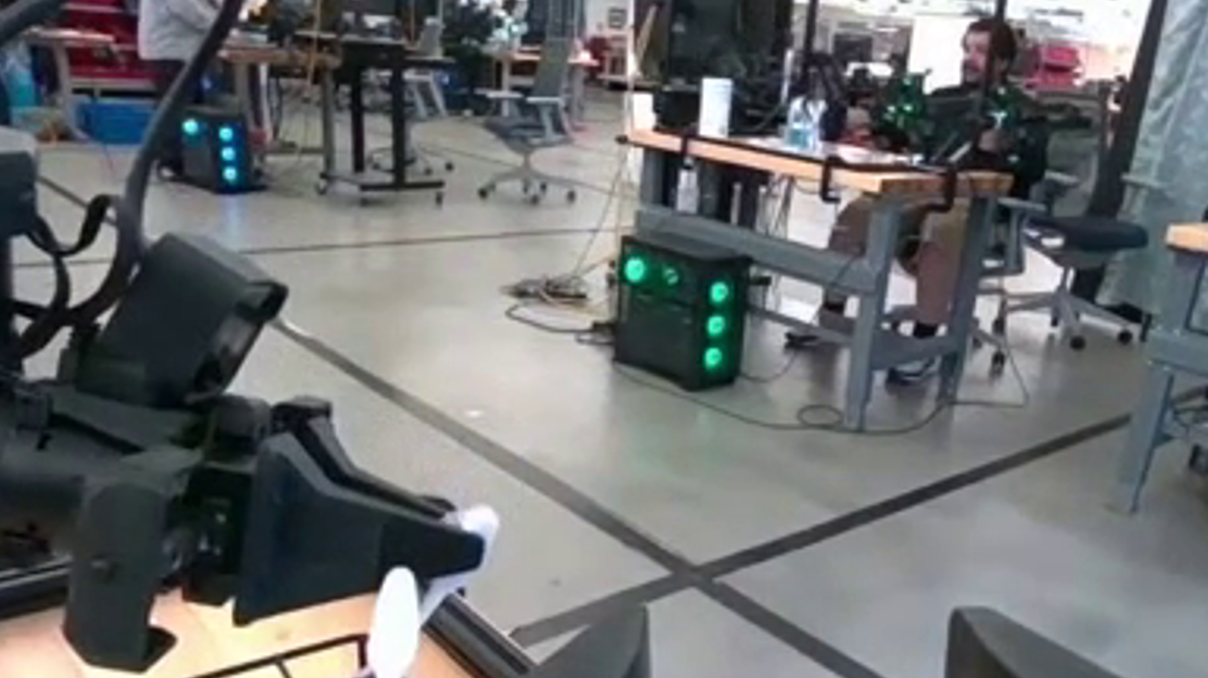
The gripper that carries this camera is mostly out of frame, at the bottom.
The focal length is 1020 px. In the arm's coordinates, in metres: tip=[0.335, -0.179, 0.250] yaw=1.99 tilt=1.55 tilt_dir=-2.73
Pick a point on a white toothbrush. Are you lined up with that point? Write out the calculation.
White toothbrush: pixel (387, 651)
Where the gripper would land if lowered vertically: below the image
Offset right in the image ≈ -0.097 m
Offset up in the image ≈ 0.160 m
Image right, in the arm's axes = (cos(yaw), sin(yaw)) = (cos(1.99), sin(1.99)) = (-0.407, 0.913)
Image up, in the arm's axes = (-sin(yaw), cos(yaw)) = (-0.913, -0.407)
Move = offset right × image right + offset up × image up = -0.097 × (-0.407, 0.913) + 0.160 × (-0.913, -0.407) = (-0.107, -0.154) m
Goal = tip + move = (0.335, -0.179) + (-0.107, -0.154) = (0.228, -0.333) m
Distance to move = √((-0.107)² + (-0.154)²) = 0.188 m
Lined up (within 0.02 m)? 0.188 ≥ 0.02, so no
